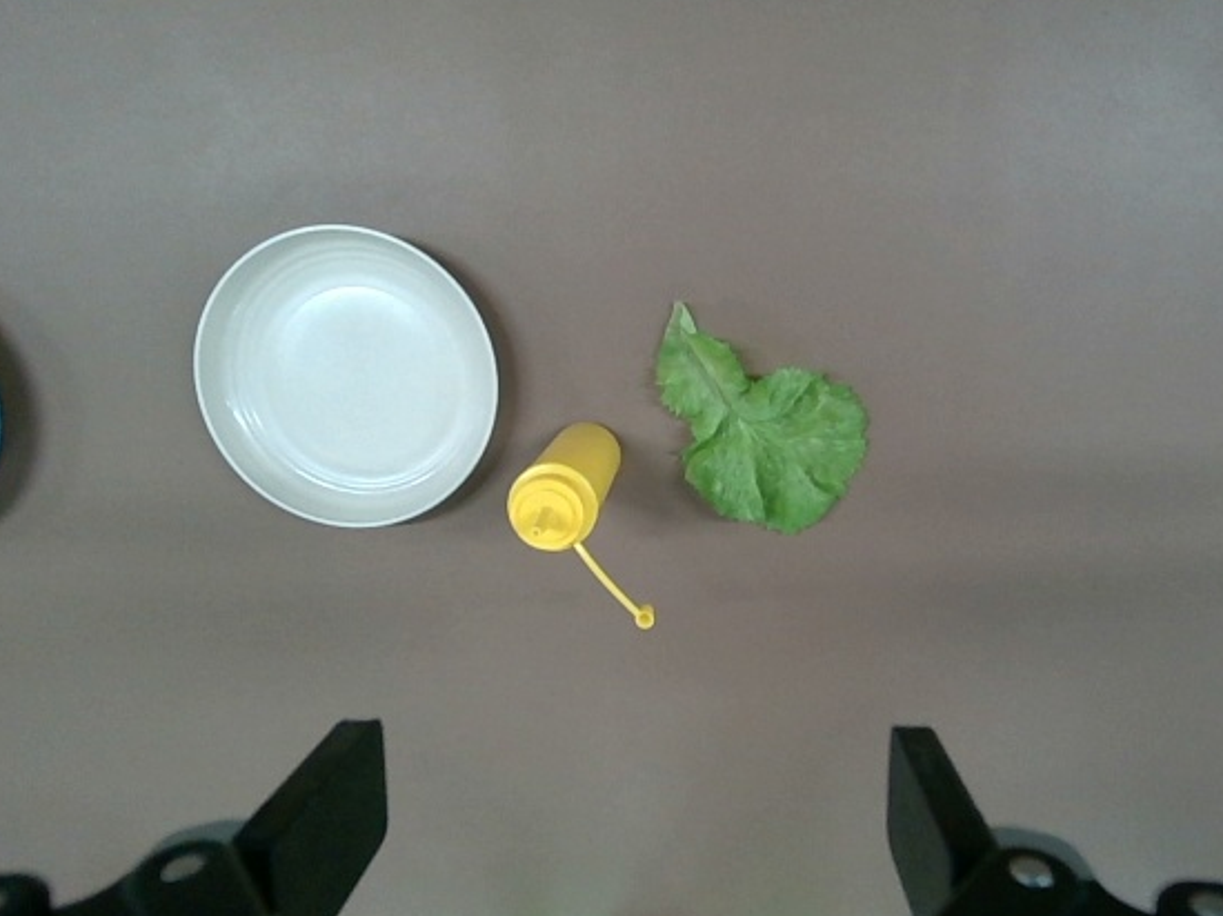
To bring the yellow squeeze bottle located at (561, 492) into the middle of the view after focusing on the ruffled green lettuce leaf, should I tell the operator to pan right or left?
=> Left.
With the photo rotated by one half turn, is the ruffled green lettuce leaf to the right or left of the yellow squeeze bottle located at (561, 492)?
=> Left.
